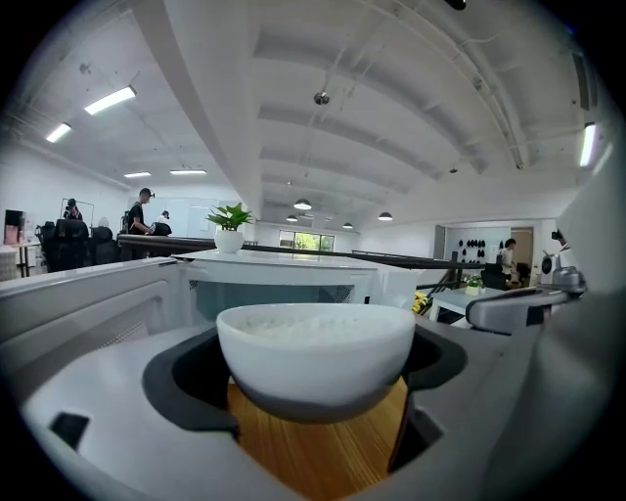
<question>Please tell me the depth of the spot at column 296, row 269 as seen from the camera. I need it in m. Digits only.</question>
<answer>0.23</answer>
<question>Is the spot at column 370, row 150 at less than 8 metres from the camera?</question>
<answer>Yes</answer>
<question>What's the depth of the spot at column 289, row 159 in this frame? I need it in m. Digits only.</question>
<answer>3.79</answer>
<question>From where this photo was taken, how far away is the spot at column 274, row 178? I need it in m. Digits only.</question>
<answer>4.60</answer>
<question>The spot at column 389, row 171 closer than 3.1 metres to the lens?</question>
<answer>No</answer>
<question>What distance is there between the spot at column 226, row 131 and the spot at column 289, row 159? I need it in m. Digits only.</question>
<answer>2.63</answer>
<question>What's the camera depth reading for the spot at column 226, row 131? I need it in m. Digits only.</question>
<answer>1.41</answer>
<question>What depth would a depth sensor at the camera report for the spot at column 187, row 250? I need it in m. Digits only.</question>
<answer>0.57</answer>
